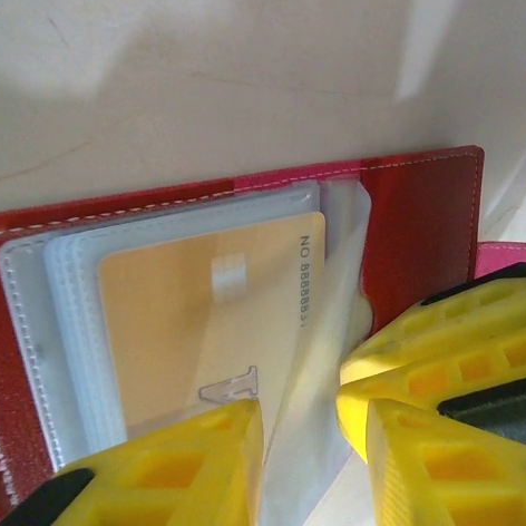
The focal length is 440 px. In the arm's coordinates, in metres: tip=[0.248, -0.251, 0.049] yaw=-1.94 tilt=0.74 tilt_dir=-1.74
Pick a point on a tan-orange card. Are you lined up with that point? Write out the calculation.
Tan-orange card: pixel (183, 314)
Spot straight below the gripper: (255, 378)
Offset right in the picture: about -0.017 m
Offset up in the picture: about 0.024 m
Picture right, in the arm's axes = (cos(yaw), sin(yaw)) = (cos(-1.94), sin(-1.94)) = (-0.361, -0.933)
Picture up, in the arm's axes = (-sin(yaw), cos(yaw)) = (0.933, -0.361)
Move = offset right * picture right + offset up * picture up = -0.017 * (-0.361, -0.933) + 0.024 * (0.933, -0.361) = (0.029, 0.007) m
Target = tip + move = (0.248, -0.251) + (0.029, 0.007) = (0.277, -0.244) m
Distance to move = sqrt(0.029^2 + 0.007^2) = 0.030 m
Lined up (within 0.02 m)? 0.030 >= 0.02, so no
